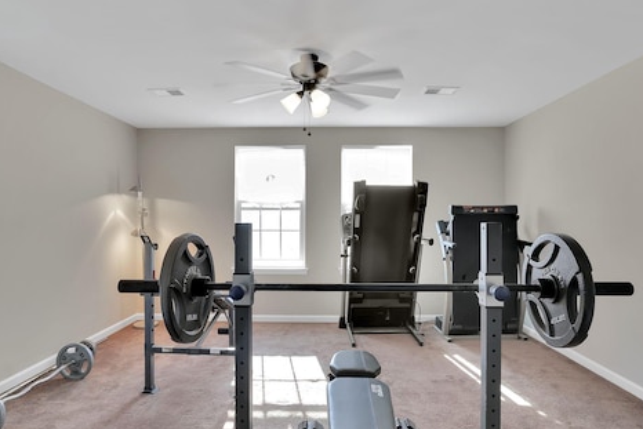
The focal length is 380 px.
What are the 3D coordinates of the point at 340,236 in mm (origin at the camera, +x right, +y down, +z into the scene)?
(230, 271, 4614)

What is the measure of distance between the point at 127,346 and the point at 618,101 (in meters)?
4.70

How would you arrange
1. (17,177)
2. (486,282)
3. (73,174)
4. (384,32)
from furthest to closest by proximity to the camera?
1. (73,174)
2. (17,177)
3. (384,32)
4. (486,282)

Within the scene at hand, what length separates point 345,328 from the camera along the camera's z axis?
4352mm

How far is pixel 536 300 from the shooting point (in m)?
1.35

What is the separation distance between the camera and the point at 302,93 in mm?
2750

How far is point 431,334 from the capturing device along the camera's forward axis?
4122 mm

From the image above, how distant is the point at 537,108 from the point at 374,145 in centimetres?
173

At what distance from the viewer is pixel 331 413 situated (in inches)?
53.2

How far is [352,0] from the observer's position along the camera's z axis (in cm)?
195

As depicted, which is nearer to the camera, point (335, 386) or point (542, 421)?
point (335, 386)

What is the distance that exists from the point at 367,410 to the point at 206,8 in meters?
2.07

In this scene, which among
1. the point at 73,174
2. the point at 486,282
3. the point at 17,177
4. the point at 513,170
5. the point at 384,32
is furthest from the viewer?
the point at 513,170

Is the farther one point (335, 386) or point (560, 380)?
point (560, 380)

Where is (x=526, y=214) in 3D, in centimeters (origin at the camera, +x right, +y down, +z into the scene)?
(223, 0, 412)

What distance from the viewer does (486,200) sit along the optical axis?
4.58 m

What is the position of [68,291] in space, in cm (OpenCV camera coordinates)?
(-226, 69, 340)

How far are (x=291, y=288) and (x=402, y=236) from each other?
2678 mm

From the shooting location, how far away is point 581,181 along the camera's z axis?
3.23 metres

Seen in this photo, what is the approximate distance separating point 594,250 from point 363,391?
264cm

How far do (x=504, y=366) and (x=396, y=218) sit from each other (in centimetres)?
164

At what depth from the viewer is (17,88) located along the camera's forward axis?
289 cm
